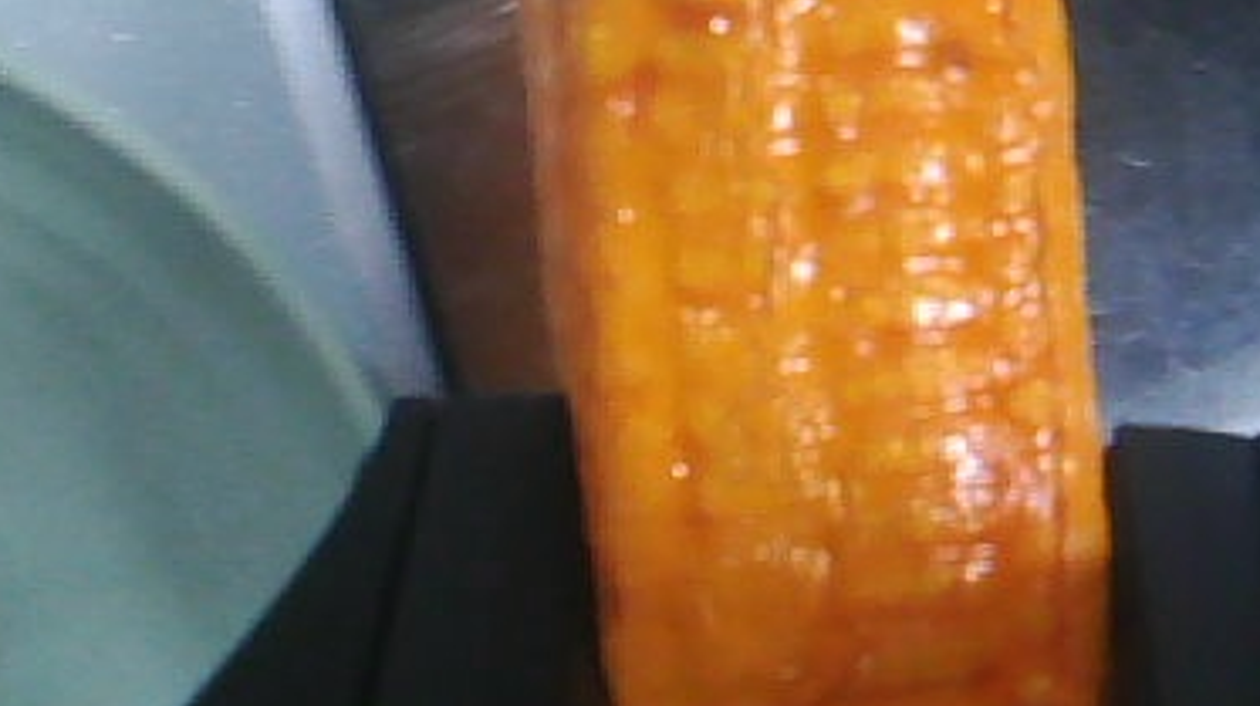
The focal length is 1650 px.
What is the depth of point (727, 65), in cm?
10.0
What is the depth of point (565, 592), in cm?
9.4
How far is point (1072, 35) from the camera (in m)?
0.20
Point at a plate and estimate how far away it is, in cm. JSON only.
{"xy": [62, 437], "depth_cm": 19.3}
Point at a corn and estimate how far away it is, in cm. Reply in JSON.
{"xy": [798, 76], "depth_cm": 10.1}
